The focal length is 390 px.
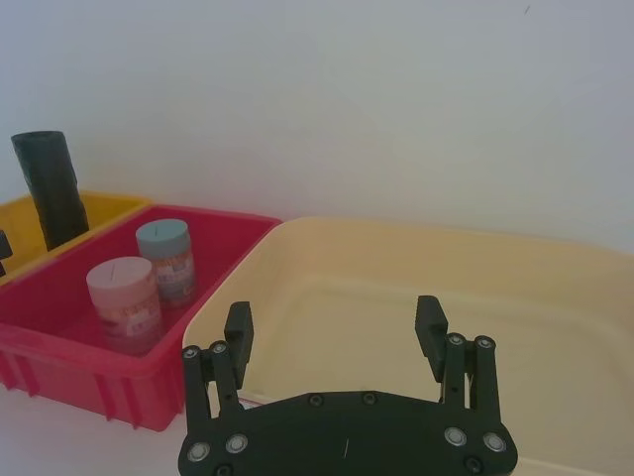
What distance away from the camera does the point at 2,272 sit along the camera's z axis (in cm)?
38.6

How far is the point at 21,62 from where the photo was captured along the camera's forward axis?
0.508 metres

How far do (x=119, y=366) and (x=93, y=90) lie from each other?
1.309ft

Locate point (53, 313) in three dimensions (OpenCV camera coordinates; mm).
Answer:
(-245, 70, 357)

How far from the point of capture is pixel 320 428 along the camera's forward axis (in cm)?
10.4

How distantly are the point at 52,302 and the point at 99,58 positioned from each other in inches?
11.94

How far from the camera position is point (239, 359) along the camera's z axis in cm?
14.5

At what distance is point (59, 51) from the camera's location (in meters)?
0.483

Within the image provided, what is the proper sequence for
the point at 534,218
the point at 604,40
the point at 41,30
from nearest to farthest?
the point at 604,40
the point at 534,218
the point at 41,30

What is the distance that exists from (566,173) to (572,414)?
207mm

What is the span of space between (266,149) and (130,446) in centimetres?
31.5

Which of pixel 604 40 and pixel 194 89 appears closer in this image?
pixel 604 40

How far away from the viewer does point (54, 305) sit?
35.7cm

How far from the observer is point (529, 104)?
0.344 m

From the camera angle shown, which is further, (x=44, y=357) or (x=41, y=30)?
(x=41, y=30)

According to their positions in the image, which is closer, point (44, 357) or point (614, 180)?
point (44, 357)

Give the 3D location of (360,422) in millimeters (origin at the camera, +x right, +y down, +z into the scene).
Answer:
(11, 50, 106)

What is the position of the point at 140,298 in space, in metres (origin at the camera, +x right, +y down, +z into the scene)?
(-0.143, 0.049, 0.310)

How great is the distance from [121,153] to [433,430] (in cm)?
53.4

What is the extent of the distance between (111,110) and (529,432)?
1.835 ft

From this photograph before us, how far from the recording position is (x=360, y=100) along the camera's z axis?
1.280ft

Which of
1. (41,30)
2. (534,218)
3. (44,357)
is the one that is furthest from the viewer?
(41,30)

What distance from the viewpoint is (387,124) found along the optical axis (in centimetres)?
39.0
